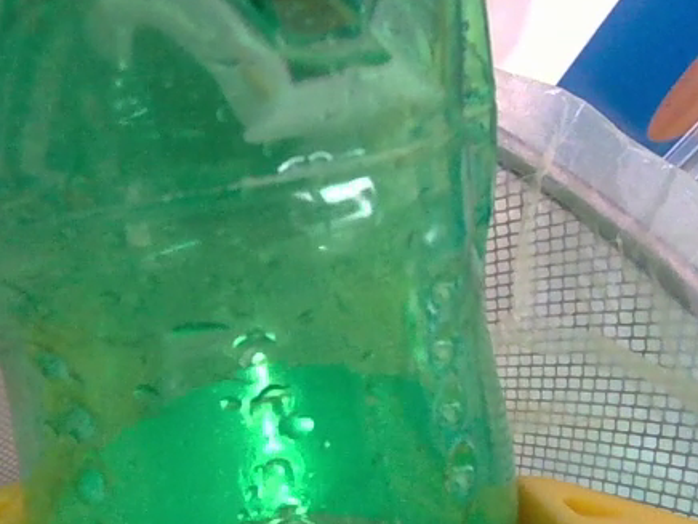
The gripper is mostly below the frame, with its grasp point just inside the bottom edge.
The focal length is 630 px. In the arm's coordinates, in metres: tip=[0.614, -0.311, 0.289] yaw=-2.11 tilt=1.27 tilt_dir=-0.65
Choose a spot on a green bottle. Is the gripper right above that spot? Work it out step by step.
Green bottle: at (188, 125)
Where the gripper would land: (286, 511)
Gap right in the picture ≈ -0.027 m
Gap up in the picture ≈ 0.024 m
Picture right, in the arm's axes = (cos(yaw), sin(yaw)) = (cos(-2.11), sin(-2.11)) = (-0.513, -0.858)
Picture up, in the arm's axes = (-sin(yaw), cos(yaw)) = (0.858, -0.513)
Move = gap right × picture right + gap up × picture up = -0.027 × (-0.513, -0.858) + 0.024 × (0.858, -0.513) = (0.034, 0.011) m
Target = tip + move = (0.614, -0.311) + (0.034, 0.011) = (0.648, -0.300) m
Distance to move = √(0.034² + 0.011²) = 0.036 m
Lined up (within 0.02 m)? 0.036 ≥ 0.02, so no
